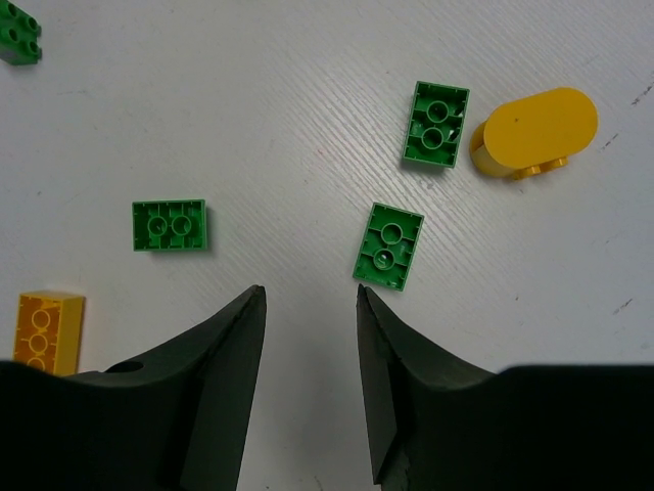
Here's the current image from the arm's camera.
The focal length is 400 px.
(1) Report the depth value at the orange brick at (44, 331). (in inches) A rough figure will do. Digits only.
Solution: 10
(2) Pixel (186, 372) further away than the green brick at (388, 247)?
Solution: no
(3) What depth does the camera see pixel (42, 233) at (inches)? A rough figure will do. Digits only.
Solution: 11
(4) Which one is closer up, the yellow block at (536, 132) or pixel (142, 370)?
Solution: pixel (142, 370)
